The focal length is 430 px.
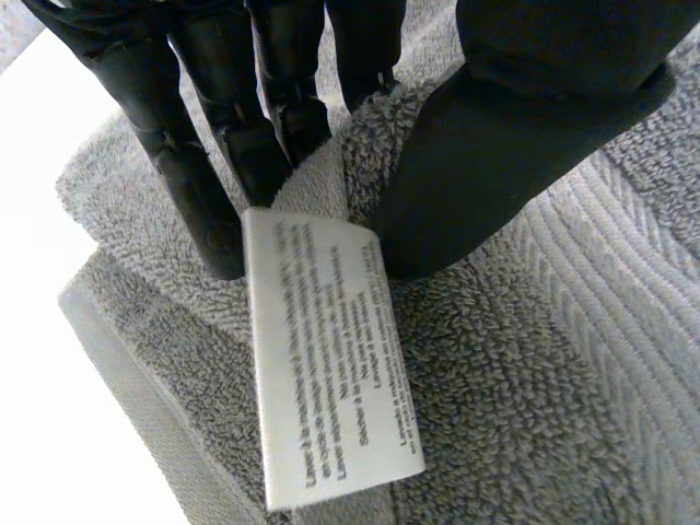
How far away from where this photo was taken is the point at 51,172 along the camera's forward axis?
0.37 metres

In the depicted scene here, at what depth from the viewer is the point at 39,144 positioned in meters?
0.40

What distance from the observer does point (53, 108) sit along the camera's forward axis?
419mm

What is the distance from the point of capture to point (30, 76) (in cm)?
47.0

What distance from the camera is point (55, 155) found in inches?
14.90
